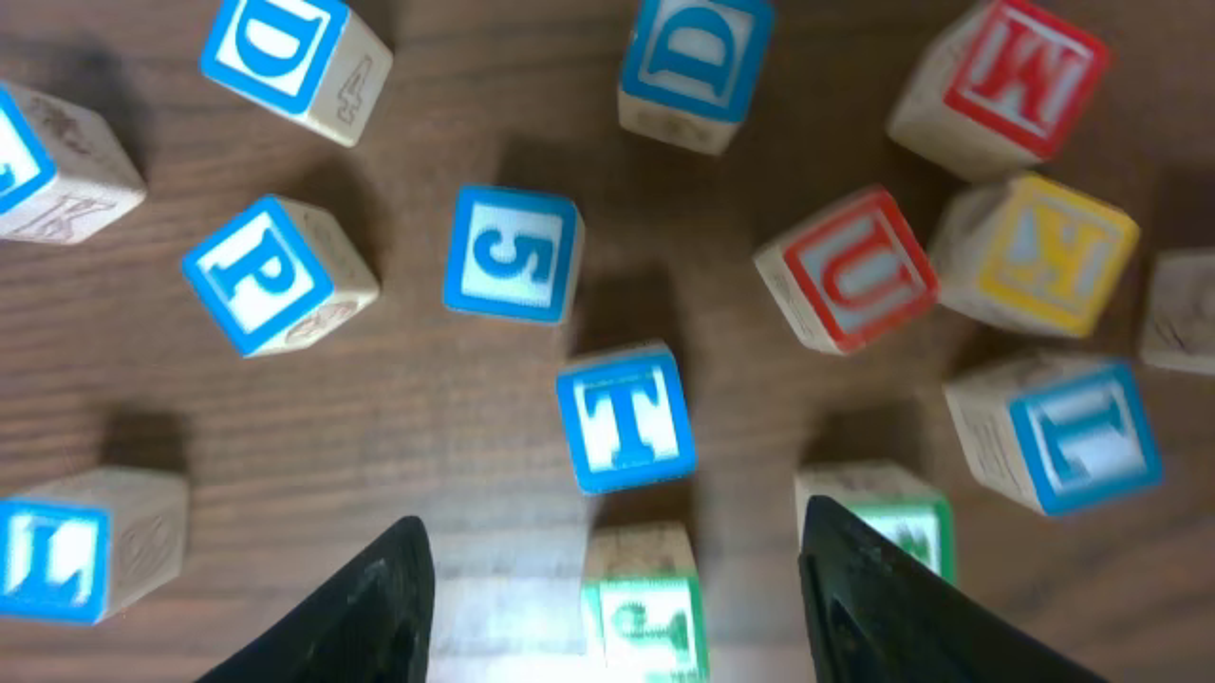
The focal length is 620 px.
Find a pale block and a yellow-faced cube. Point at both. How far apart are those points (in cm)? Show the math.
Pale block: pixel (69, 177), depth ≈ 15.7 cm
Yellow-faced cube: pixel (1031, 245), depth ≈ 14.5 cm
Gap across the image ≈ 24.0 cm
Depth gap = 15.7 - 14.5 = 1.2 cm
Total distance = √(gap across the image² + depth gap²) = √(24.0² + 1.2²) = 24.0 cm
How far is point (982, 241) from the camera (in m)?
0.147
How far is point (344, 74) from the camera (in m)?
0.158
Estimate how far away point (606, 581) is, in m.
0.155
